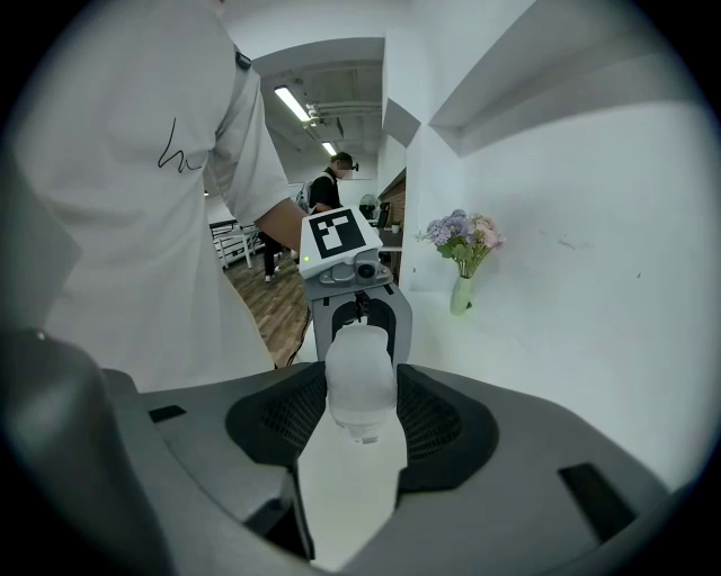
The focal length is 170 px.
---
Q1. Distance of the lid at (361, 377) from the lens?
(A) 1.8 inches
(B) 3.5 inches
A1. B

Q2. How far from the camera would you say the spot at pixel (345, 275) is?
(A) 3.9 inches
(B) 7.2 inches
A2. B

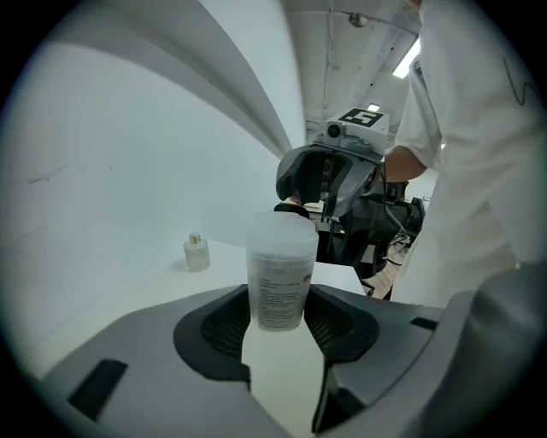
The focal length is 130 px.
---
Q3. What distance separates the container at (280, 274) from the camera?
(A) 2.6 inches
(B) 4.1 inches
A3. A

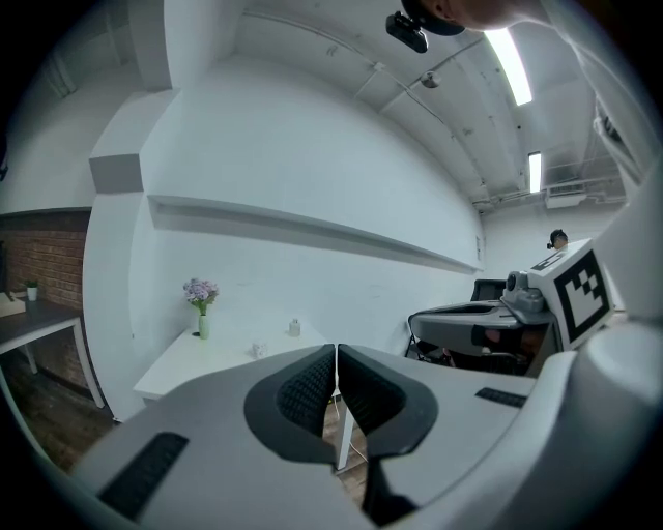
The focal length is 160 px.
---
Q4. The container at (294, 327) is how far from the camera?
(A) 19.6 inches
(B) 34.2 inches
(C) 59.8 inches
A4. B

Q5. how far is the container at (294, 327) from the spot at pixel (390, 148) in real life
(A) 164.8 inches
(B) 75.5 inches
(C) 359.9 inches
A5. B

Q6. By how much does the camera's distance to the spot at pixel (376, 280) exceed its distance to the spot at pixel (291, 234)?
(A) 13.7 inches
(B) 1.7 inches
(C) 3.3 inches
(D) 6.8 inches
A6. A

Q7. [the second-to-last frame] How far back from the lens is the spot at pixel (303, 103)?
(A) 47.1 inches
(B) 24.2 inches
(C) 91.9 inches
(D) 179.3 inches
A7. C

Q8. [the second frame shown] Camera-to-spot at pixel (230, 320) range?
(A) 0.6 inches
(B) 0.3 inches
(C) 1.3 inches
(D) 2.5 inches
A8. D

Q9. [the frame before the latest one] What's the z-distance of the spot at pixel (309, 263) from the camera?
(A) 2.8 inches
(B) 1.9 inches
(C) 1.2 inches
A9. A

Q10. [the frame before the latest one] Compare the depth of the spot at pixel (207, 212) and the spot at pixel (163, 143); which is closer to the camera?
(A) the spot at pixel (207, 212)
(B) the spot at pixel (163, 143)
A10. B

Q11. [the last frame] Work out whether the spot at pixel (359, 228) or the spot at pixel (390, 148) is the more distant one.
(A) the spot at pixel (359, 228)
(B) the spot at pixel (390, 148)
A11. B

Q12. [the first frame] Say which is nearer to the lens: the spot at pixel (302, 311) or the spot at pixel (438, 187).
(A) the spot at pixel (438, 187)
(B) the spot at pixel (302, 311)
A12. A

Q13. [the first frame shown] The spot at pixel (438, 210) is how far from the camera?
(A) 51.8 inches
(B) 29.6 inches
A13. B

